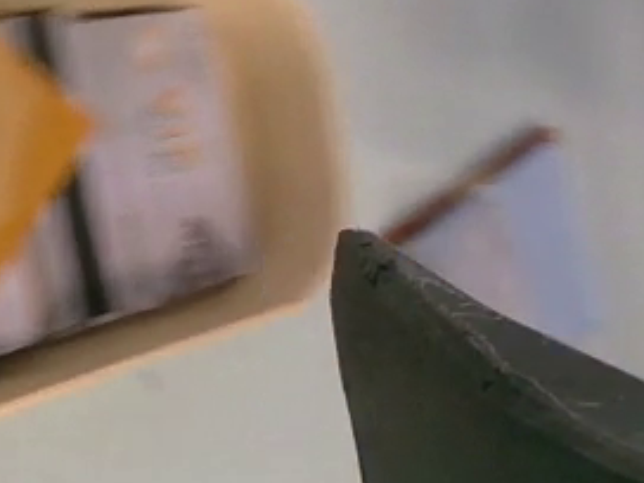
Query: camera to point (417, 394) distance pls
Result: The depth is 4.6 inches.
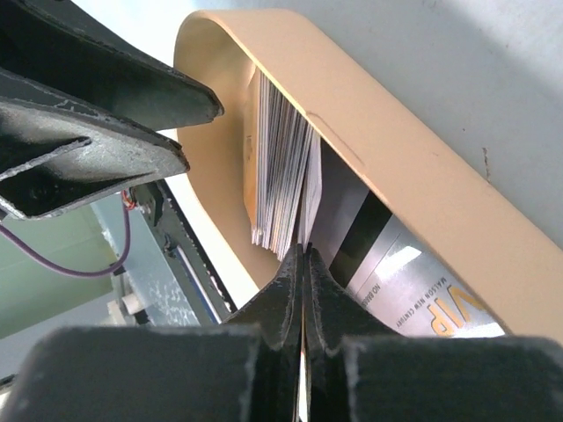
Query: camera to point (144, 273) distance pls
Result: The depth is 26.0 inches.
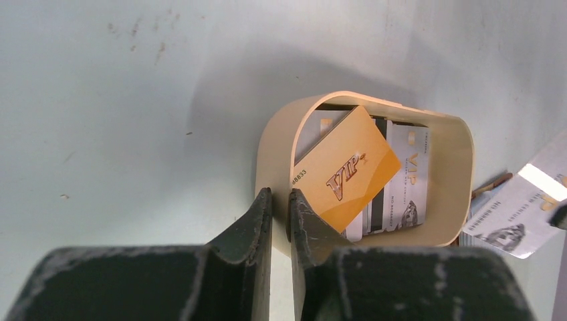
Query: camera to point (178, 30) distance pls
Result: The depth is 5.7 inches.
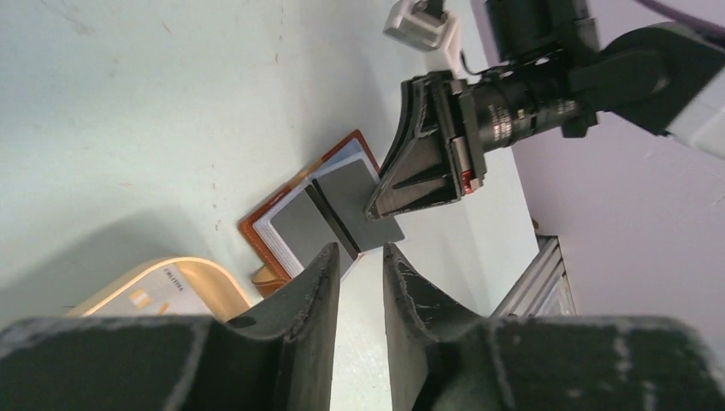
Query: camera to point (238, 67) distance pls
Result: The depth is 11.8 inches.
